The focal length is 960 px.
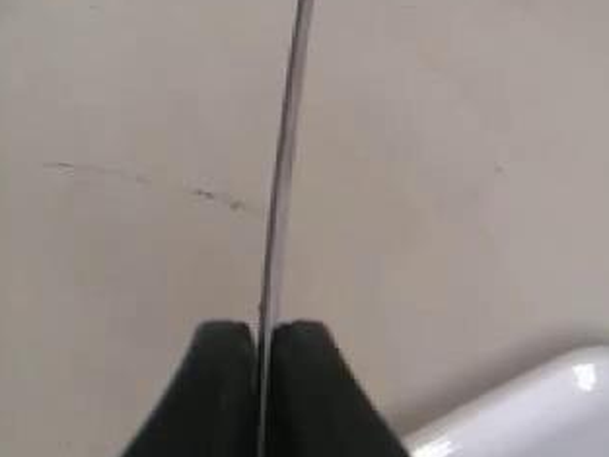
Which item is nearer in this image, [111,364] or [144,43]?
[111,364]

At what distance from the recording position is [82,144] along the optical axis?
56.2cm

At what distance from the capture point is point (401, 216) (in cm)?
43.0

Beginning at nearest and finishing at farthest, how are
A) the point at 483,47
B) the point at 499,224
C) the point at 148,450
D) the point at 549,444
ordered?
1. the point at 148,450
2. the point at 549,444
3. the point at 499,224
4. the point at 483,47

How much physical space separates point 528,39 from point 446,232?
14.1 centimetres

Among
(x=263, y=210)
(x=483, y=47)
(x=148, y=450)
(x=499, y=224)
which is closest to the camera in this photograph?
(x=148, y=450)

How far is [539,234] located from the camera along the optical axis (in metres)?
0.40

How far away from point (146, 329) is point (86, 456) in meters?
0.06

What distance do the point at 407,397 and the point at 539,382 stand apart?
0.05 metres

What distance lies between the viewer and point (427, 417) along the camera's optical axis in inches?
13.75

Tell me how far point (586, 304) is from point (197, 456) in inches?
11.78

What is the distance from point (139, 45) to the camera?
2.076 feet

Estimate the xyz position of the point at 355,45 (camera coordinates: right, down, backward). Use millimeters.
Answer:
(29, -105, -546)

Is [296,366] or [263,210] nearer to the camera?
[296,366]

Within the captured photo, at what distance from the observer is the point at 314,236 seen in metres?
0.44

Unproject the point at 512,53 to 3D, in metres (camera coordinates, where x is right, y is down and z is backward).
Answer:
(0.107, -0.090, -0.493)

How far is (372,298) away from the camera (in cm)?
39.9

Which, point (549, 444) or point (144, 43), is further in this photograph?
point (144, 43)

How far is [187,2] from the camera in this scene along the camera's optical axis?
2.160 ft

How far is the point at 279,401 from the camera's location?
0.331ft

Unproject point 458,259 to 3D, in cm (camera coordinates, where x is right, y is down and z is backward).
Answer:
(6.3, 1.2, -40.0)

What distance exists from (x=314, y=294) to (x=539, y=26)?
20.1cm

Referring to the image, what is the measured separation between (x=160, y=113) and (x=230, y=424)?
480 mm
